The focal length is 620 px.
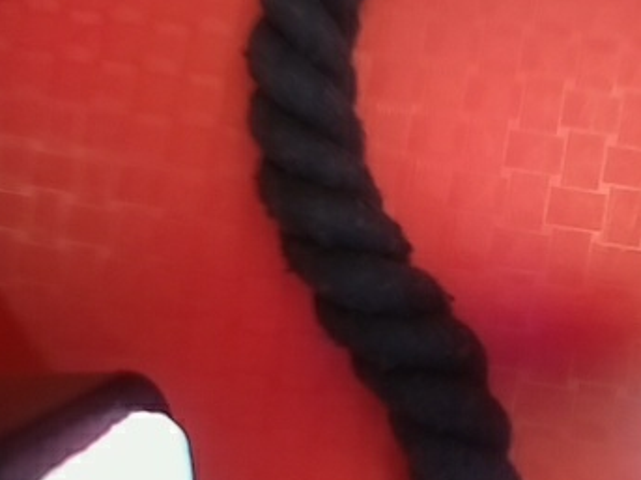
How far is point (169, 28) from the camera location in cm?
10.8

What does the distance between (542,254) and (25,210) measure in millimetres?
91

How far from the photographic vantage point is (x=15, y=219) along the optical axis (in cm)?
11.4

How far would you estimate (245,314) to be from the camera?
0.356 feet

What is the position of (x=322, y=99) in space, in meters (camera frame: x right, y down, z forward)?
(0.000, -0.022, 0.098)

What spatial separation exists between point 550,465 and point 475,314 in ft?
0.10

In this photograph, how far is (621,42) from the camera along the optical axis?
98 mm

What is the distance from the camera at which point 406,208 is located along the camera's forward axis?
105mm

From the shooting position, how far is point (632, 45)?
0.322 feet

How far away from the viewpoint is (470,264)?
0.340 ft

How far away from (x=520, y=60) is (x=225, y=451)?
8.4 centimetres

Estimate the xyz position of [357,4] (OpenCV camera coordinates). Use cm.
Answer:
(0.6, -4.0, 10.2)

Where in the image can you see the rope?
[370, 238]

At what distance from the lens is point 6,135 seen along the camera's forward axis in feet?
0.37
